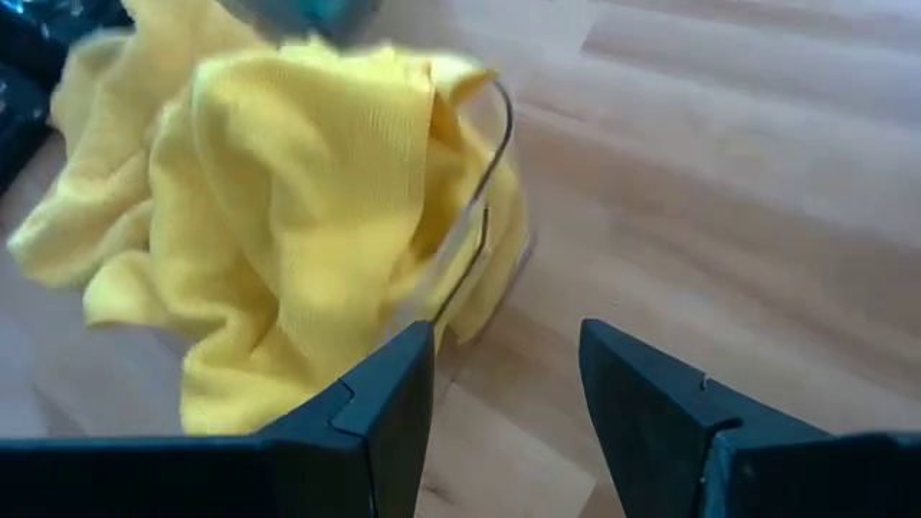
The forward distance from the fingertips along the tool axis to the yellow cloth at (245,216) is 0.090m.
The sideways correction needed to align the end effector with the yellow cloth at (245,216) is 0.103m left.
